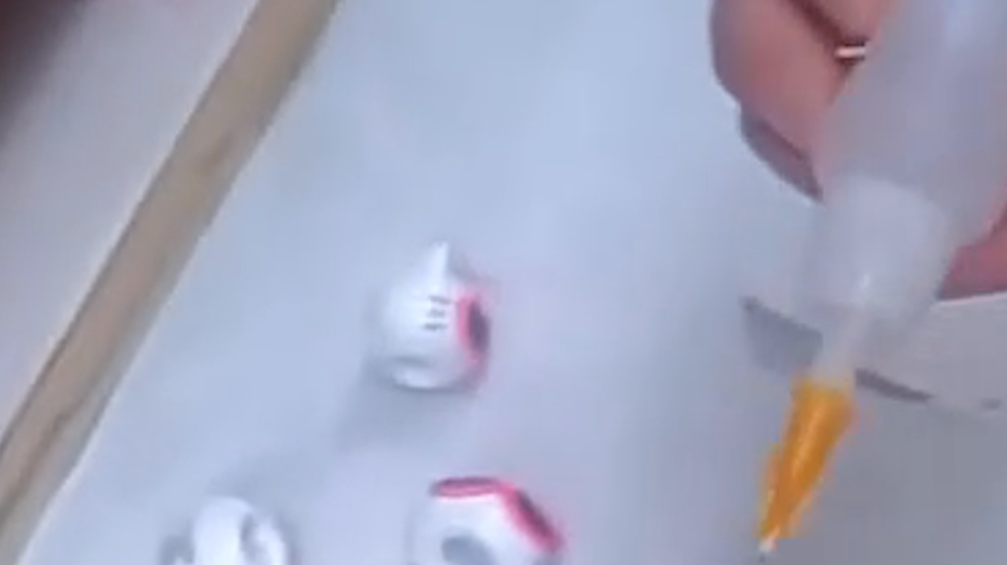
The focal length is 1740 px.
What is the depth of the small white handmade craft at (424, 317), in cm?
32.3
